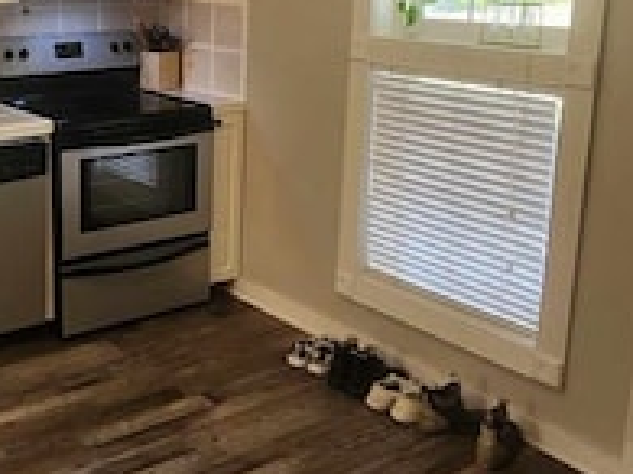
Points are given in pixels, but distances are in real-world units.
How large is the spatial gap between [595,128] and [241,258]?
168 cm

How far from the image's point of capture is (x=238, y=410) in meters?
3.08

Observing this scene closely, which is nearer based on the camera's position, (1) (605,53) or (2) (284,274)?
(1) (605,53)

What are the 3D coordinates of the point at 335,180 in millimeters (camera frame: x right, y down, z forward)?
(46, -224, 3505)

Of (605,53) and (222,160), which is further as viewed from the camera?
(222,160)

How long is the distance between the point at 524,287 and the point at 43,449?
1.57 meters

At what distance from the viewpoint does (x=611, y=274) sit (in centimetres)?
283

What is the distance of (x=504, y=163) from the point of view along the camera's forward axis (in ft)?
9.85

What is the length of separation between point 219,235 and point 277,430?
113 centimetres

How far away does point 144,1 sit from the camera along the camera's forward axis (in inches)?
157

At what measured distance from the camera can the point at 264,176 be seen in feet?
12.4

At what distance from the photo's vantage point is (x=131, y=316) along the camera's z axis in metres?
3.59

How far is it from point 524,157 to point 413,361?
2.85ft

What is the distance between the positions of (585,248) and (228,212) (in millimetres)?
1515

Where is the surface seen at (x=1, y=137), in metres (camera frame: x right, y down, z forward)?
(-1.12, -0.35, 2.99)

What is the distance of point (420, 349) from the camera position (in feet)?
11.1

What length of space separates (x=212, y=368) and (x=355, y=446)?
0.63 metres

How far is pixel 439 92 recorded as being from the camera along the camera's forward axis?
3106 millimetres

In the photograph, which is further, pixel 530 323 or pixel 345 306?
pixel 345 306

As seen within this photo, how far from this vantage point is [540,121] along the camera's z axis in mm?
2892

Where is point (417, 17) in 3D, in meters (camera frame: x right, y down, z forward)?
(0.31, -0.74, 3.11)
